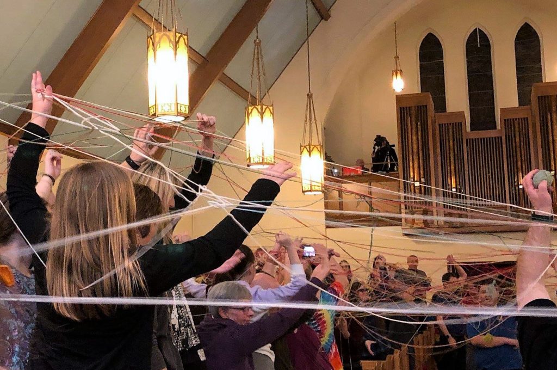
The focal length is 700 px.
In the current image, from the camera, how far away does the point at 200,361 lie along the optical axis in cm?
225

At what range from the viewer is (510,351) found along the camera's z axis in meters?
4.06

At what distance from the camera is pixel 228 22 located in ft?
25.2

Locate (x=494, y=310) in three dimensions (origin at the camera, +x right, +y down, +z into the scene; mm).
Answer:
(599, 349, 1936)

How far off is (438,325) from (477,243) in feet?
12.3

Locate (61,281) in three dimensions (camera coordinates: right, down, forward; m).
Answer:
(-0.45, 0.20, 1.44)

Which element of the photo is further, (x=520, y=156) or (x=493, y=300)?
(x=520, y=156)

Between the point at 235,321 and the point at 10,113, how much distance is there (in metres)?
4.07

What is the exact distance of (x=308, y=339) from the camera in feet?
10.8

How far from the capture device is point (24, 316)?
179cm

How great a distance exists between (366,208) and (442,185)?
3.61 ft

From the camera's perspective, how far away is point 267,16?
8.12 metres

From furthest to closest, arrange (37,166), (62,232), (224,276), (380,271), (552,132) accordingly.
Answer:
(552,132), (380,271), (224,276), (37,166), (62,232)

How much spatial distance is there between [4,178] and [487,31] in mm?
8648

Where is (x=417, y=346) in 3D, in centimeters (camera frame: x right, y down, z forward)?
(90, 104, 450)

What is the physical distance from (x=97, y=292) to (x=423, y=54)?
9625mm

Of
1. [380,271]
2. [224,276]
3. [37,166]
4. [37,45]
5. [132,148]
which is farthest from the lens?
[37,45]

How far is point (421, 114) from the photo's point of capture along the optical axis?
30.6 ft

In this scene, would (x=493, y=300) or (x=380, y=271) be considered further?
(x=380, y=271)

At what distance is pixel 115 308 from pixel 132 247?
0.13 metres

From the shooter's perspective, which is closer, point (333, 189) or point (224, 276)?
point (333, 189)

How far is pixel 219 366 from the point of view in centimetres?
243

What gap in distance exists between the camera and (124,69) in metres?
6.79
